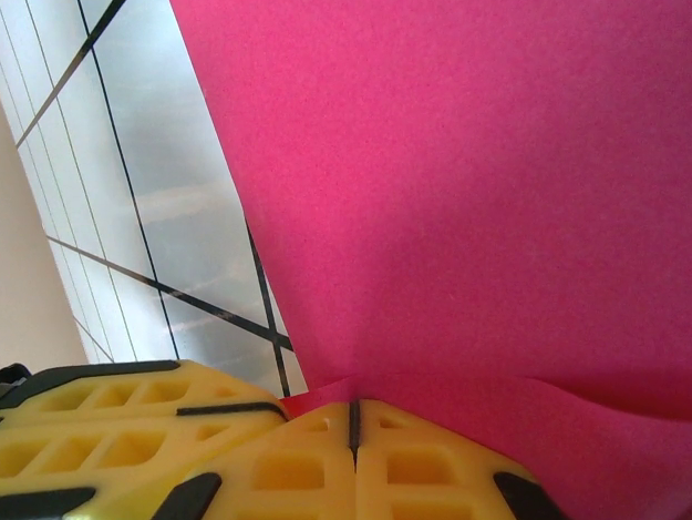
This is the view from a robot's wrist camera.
Along the viewing direction, how far away is the paper at pixel (x=468, y=184)? A rough figure will do.
6 cm
distance camera the surface at (x=21, y=461)
A rough figure will do.
9 cm
does the camera sit more than 20 cm from the surface at (x=317, y=420)
Return a boolean.
False
